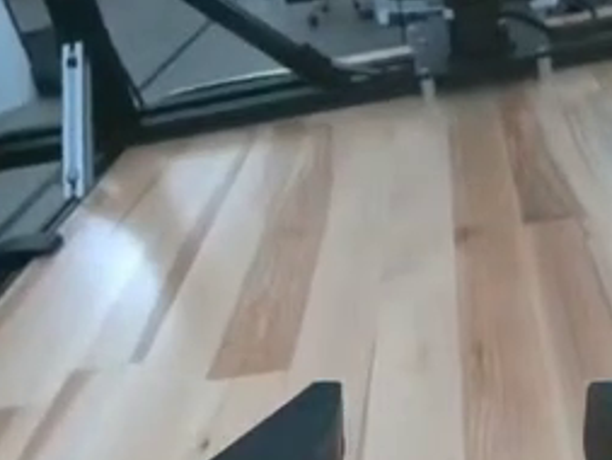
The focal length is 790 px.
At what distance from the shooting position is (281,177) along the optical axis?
25.16 inches

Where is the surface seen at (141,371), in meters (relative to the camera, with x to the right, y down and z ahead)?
(-0.089, 0.078, 0.439)

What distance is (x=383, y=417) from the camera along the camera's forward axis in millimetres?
352

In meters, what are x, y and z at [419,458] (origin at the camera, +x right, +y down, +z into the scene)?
(0.048, 0.096, 0.322)

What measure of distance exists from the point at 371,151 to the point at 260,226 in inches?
5.13

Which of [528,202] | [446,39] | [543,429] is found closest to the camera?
[543,429]

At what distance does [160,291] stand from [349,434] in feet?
0.69

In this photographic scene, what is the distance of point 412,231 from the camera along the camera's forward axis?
50.3cm

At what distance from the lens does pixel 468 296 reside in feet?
1.38

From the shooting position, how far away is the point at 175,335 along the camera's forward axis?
1.521 feet

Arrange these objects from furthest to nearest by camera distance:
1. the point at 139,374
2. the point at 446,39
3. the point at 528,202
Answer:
the point at 446,39, the point at 528,202, the point at 139,374

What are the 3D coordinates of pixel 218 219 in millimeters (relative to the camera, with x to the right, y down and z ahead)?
(-63, -7, 601)

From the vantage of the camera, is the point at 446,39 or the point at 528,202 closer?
the point at 528,202

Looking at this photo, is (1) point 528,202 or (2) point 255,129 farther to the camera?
(2) point 255,129

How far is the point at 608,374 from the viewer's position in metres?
0.34

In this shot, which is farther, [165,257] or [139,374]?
[165,257]

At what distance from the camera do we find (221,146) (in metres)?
0.74

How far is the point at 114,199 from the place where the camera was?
2.274 feet

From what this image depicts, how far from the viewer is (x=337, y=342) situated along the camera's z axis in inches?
16.37

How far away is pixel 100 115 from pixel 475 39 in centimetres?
36.4

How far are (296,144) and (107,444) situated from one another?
14.60 inches

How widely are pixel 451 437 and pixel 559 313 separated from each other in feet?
0.32

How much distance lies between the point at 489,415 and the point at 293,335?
0.433 feet
